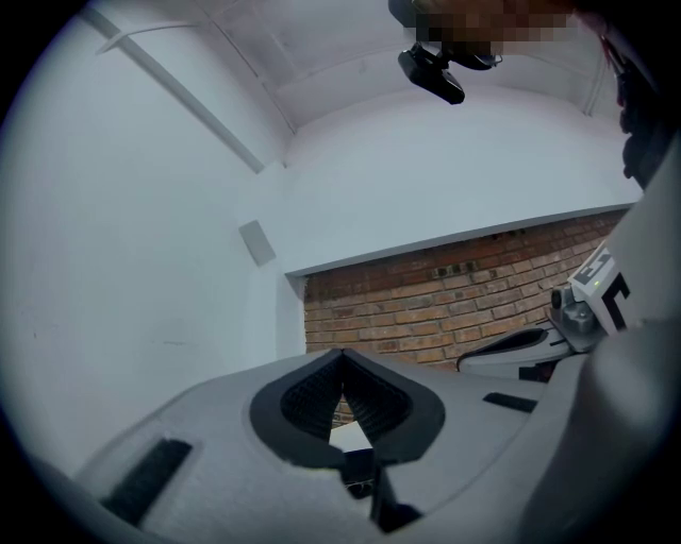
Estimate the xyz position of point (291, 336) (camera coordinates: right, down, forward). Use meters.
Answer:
(-0.241, 0.325, 0.749)

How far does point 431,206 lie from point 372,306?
1.746 ft

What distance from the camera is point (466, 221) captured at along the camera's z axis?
21.70 inches

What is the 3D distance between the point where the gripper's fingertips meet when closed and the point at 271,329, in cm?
68.0

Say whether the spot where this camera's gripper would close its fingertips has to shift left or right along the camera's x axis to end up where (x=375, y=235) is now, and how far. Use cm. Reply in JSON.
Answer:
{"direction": "right", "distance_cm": 14.9}

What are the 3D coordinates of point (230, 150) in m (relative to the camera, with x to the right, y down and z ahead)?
(-0.660, -0.736, 0.721)

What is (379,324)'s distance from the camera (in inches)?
27.76

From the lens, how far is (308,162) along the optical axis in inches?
42.38

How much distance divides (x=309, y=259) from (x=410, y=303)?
52.0 centimetres

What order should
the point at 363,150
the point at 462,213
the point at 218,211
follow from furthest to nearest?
1. the point at 363,150
2. the point at 218,211
3. the point at 462,213

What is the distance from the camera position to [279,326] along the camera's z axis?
2.296 feet

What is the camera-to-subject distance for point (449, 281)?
2.103 feet

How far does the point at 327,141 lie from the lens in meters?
1.094

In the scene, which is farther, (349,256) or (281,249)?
(281,249)

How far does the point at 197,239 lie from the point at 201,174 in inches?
13.38

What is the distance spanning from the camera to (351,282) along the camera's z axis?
32.41 inches

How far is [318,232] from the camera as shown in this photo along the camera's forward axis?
0.810 metres

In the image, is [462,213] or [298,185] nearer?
[462,213]

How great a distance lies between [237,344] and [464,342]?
98.1 centimetres

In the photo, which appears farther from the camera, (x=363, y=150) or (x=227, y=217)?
(x=363, y=150)

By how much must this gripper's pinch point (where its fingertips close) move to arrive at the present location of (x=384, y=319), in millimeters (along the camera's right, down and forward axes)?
(199, 167, 594)

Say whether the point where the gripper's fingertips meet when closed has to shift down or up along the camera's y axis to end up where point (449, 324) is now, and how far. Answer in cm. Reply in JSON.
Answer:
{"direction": "down", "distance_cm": 17.5}

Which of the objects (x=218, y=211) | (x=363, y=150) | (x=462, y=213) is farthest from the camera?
(x=363, y=150)

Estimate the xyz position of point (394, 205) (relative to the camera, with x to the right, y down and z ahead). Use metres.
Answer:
(0.255, -0.308, 0.696)

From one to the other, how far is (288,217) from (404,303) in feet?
2.656

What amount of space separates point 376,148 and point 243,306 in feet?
3.932

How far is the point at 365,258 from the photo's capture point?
28.57 inches
